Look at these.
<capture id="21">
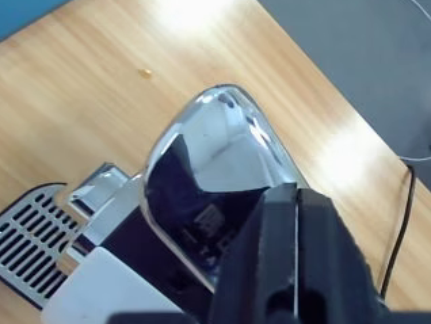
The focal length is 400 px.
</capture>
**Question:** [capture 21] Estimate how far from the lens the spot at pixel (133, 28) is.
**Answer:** Approx. 433 mm

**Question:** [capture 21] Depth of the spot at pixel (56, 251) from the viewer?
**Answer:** Approx. 310 mm

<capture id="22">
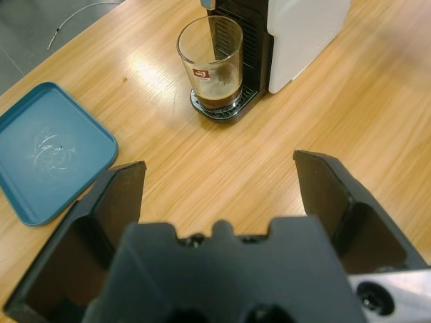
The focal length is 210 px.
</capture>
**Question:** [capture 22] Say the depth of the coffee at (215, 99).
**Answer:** Approx. 272 mm

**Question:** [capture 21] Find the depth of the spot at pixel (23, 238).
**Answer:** Approx. 306 mm

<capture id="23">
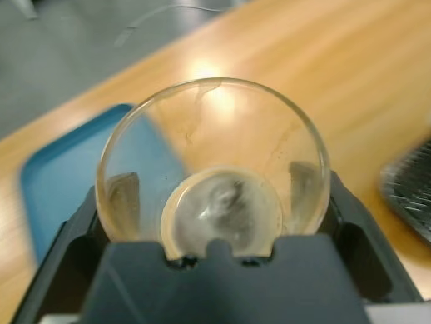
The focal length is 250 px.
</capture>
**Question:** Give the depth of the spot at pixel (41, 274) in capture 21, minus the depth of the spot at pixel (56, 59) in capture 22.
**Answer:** -128 mm

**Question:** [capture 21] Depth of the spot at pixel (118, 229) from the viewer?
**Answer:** Approx. 140 mm

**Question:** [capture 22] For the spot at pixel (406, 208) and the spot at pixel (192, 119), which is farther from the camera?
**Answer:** The spot at pixel (192, 119)

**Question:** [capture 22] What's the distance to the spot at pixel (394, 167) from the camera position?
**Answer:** Approx. 258 mm

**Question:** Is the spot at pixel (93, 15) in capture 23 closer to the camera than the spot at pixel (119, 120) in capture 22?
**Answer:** No

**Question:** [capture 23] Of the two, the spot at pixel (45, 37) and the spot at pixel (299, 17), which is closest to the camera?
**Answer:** The spot at pixel (299, 17)

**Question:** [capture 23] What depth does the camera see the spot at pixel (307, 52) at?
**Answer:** Approx. 313 mm

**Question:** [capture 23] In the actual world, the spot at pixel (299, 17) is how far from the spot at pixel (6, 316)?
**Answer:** Approx. 471 mm

